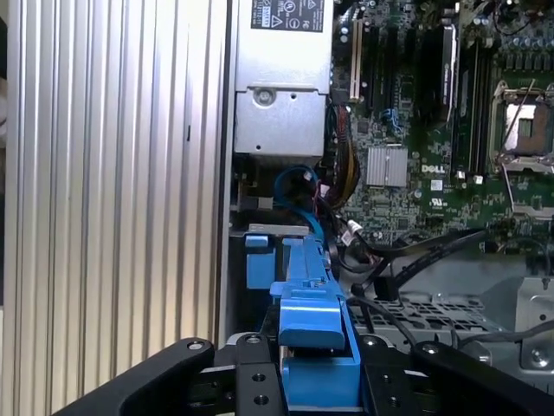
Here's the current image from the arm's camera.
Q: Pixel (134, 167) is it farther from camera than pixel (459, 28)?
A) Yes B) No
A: A) Yes
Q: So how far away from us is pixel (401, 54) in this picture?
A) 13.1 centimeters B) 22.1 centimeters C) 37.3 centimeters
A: C) 37.3 centimeters
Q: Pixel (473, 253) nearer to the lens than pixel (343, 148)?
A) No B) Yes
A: A) No
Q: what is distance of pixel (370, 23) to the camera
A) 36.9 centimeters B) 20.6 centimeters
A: A) 36.9 centimeters
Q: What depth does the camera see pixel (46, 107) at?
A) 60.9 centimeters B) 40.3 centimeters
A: B) 40.3 centimeters
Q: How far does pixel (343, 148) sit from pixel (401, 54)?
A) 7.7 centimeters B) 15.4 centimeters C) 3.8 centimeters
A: B) 15.4 centimeters
